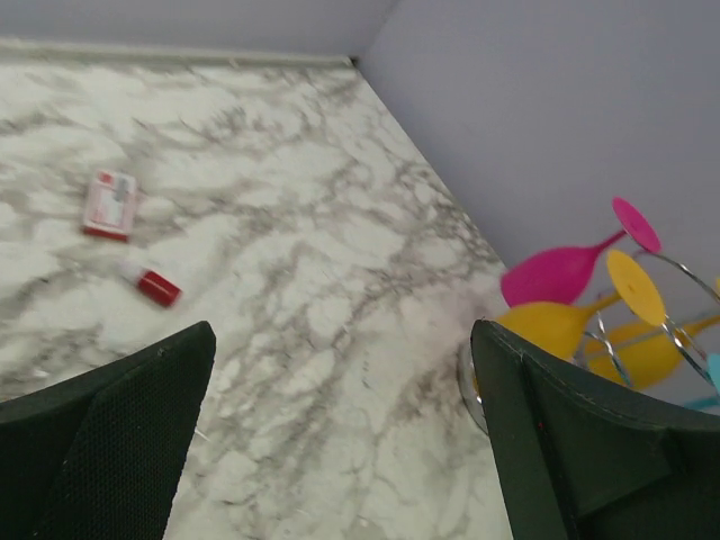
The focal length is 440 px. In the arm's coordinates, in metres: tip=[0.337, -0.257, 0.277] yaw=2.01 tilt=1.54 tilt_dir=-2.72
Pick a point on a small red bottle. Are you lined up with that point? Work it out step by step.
Small red bottle: at (149, 281)
Going straight down, the gripper lands at: (161, 483)
Gap right in the picture ~ -0.055 m
Gap up in the picture ~ 0.149 m
Picture right, in the arm's axes = (cos(yaw), sin(yaw)) = (cos(2.01), sin(2.01)) = (-0.425, 0.905)
Picture up, in the arm's axes = (-sin(yaw), cos(yaw)) = (-0.905, -0.425)
Move = gap right * picture right + gap up * picture up = -0.055 * (-0.425, 0.905) + 0.149 * (-0.905, -0.425) = (-0.111, -0.113) m
Goal = tip + move = (0.337, -0.257) + (-0.111, -0.113) = (0.226, -0.370) m
Length of the move = sqrt((-0.111)**2 + (-0.113)**2) = 0.158 m
Lined up (within 0.02 m)? 0.158 >= 0.02, so no
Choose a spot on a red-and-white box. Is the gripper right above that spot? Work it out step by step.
Red-and-white box: at (110, 205)
Going straight down, the gripper lands at: (161, 483)
Gap right in the picture ~ -0.106 m
Gap up in the picture ~ 0.214 m
Picture right, in the arm's axes = (cos(yaw), sin(yaw)) = (cos(2.01), sin(2.01)) = (-0.425, 0.905)
Picture up, in the arm's axes = (-sin(yaw), cos(yaw)) = (-0.905, -0.425)
Move = gap right * picture right + gap up * picture up = -0.106 * (-0.425, 0.905) + 0.214 * (-0.905, -0.425) = (-0.149, -0.187) m
Goal = tip + move = (0.337, -0.257) + (-0.149, -0.187) = (0.188, -0.444) m
Length of the move = sqrt((-0.149)**2 + (-0.187)**2) = 0.239 m
Lined up (within 0.02 m)? 0.239 >= 0.02, so no
